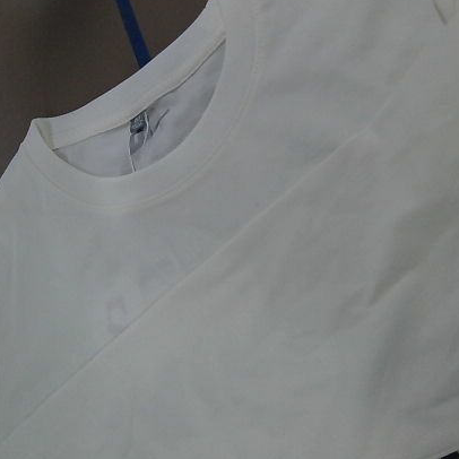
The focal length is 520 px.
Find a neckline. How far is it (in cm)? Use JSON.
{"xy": [227, 20], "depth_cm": 32.8}
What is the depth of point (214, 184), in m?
0.323
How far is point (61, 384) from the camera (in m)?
0.373
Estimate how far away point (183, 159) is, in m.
0.336
